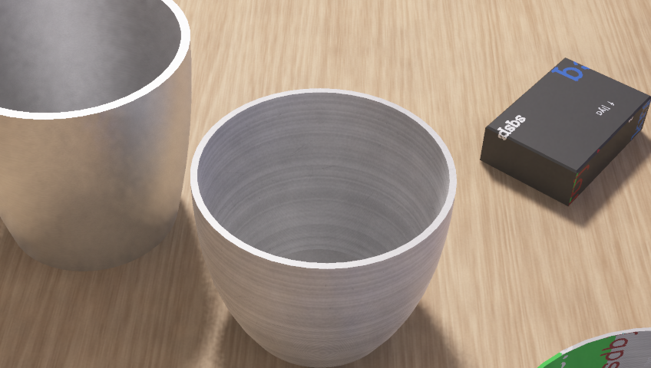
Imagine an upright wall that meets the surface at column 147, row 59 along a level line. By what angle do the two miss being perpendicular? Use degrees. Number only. 85
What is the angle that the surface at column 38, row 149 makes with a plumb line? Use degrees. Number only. 3
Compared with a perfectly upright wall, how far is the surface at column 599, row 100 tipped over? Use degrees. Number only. 90
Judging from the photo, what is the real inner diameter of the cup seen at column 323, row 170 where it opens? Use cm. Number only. 8.3
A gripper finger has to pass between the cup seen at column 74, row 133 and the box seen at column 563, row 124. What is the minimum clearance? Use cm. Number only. 12.6
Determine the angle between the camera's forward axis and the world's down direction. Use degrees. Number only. 47
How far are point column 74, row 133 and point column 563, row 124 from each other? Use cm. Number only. 20.9
